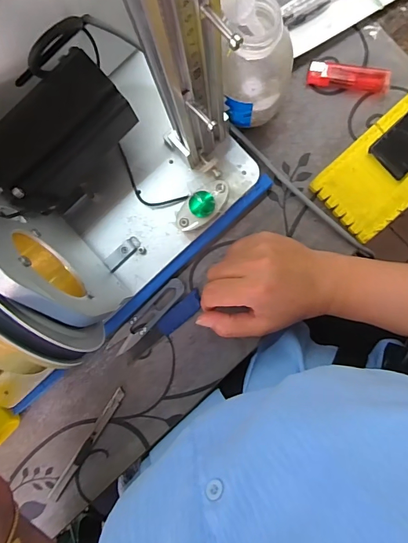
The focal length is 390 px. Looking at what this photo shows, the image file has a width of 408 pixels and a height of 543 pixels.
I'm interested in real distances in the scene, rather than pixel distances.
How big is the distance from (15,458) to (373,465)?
0.372 metres

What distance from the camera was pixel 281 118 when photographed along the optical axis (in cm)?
39.2

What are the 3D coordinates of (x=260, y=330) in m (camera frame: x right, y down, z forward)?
(0.051, 0.053, 0.349)

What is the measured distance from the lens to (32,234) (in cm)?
26.9

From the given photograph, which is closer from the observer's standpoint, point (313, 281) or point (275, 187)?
point (313, 281)

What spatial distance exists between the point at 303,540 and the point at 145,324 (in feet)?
0.791

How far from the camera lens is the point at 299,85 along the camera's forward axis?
393mm

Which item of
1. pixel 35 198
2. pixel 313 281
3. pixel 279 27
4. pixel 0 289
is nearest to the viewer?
pixel 0 289

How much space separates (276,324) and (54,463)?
28.4 cm

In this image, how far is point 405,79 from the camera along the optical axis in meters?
0.380

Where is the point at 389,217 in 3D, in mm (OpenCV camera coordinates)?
(179, -52, 376)

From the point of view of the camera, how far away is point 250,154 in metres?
0.380

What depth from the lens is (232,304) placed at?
330mm

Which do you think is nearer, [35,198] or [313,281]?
[35,198]

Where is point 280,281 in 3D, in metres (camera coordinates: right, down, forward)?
(0.064, 0.008, 0.325)

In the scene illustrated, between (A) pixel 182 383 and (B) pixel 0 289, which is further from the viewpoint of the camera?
(A) pixel 182 383

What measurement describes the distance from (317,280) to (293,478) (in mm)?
162

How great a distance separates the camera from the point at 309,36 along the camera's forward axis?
1.264ft

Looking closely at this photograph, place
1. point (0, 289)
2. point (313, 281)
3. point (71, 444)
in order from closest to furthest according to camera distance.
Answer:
point (0, 289) < point (313, 281) < point (71, 444)

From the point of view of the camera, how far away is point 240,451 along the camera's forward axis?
26.7cm

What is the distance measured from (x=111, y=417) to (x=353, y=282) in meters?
0.279

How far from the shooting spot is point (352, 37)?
15.26 inches

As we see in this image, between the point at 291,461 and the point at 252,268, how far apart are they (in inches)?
5.85
